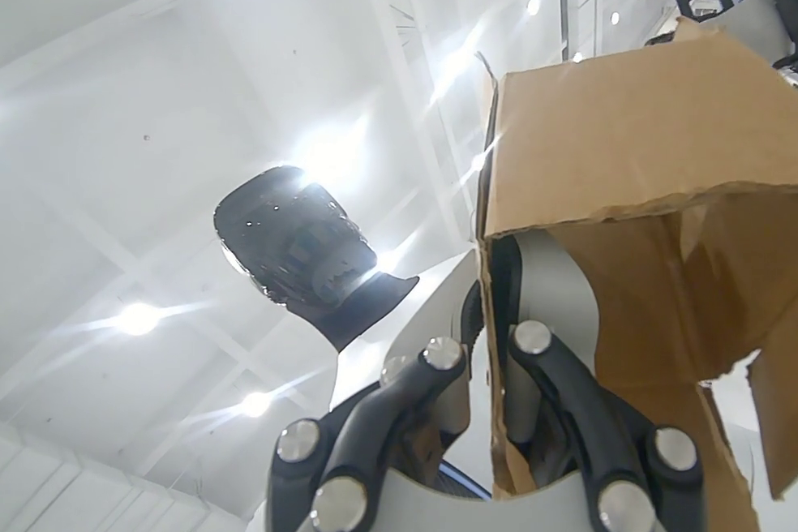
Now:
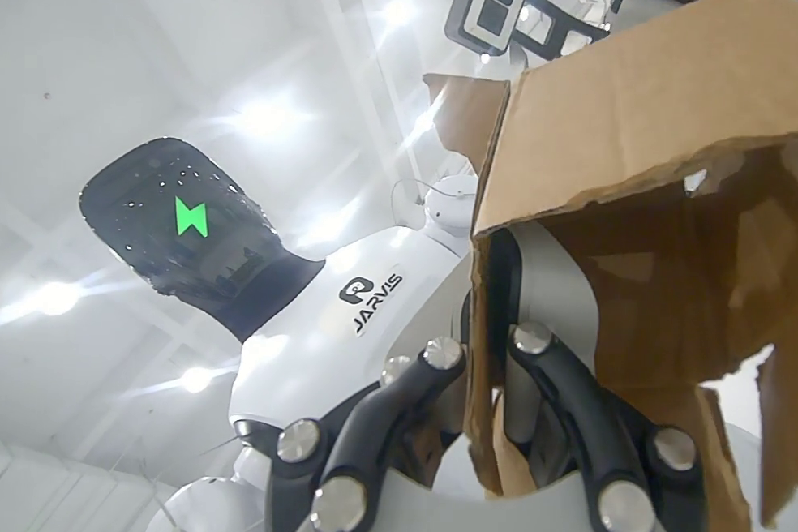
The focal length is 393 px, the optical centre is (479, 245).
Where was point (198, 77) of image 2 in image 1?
[277, 122]
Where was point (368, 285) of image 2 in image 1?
hidden
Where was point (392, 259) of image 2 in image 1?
hidden
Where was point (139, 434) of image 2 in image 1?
[199, 454]
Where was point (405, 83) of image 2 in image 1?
[462, 127]
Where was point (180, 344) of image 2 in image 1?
[244, 369]
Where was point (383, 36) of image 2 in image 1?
[443, 84]
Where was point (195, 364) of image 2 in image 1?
[256, 389]
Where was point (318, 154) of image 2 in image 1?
[379, 192]
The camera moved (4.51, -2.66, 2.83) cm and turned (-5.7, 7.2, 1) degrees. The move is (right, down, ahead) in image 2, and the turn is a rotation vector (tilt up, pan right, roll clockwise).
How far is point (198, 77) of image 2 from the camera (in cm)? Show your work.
Same point in image 1: (277, 122)
Lens distortion: too large to triangulate
Depth ~ 289.4 cm
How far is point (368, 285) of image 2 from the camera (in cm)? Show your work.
Same point in image 1: hidden, so can't triangulate
Depth ~ 39.7 cm
